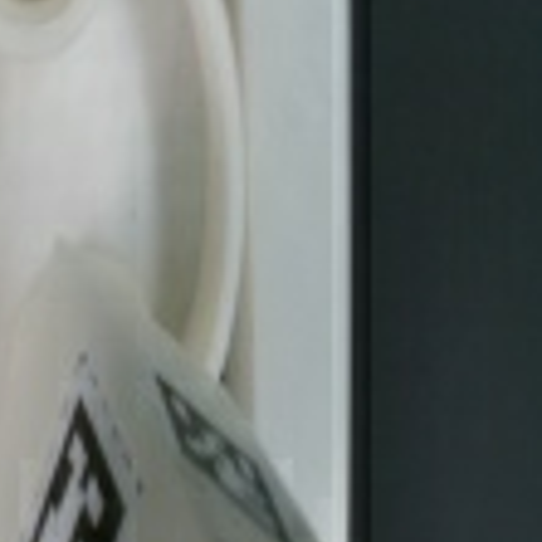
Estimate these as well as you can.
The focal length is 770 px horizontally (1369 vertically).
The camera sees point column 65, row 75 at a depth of 6 in.
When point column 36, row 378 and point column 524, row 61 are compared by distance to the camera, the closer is point column 36, row 378.
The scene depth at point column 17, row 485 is 5 in.
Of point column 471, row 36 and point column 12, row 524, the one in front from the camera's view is point column 12, row 524.
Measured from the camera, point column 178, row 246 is 6 in away.
